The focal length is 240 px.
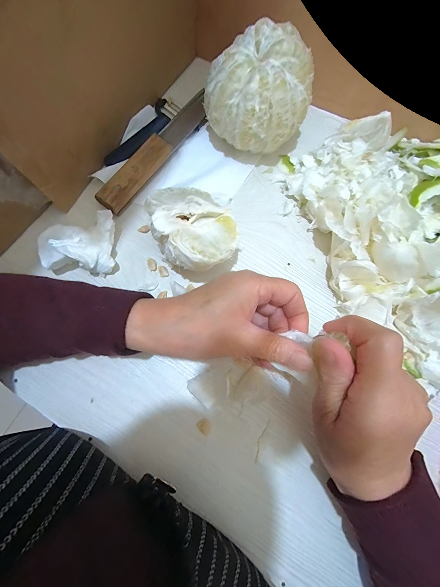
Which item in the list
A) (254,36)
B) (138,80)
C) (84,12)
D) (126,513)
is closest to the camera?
(126,513)

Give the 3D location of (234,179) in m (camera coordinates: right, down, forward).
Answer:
(0.018, -0.143, 0.297)

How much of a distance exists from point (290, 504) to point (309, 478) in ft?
0.090

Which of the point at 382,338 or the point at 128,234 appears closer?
the point at 382,338

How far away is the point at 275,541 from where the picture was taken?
205 millimetres

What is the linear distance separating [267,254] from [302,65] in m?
0.193

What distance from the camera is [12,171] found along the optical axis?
0.210m

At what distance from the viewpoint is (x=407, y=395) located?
0.430 feet

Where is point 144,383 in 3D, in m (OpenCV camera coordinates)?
(-0.076, 0.091, 0.238)

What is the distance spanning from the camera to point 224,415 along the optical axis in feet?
0.753

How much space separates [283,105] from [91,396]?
0.348 meters

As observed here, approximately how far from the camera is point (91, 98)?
253 mm

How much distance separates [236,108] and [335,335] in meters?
0.246

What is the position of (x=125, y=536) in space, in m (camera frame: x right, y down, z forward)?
(-0.064, 0.164, 0.160)

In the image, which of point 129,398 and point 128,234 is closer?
point 129,398

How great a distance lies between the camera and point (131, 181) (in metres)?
0.273

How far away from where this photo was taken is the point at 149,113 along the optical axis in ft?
1.017

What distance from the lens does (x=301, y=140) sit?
1.029 ft

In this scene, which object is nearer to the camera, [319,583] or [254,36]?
[319,583]

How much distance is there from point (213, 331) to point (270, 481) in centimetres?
16.2

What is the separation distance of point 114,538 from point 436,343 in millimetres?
300

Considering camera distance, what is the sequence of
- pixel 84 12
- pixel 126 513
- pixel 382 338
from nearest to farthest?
pixel 382 338, pixel 126 513, pixel 84 12

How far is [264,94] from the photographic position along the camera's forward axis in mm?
236
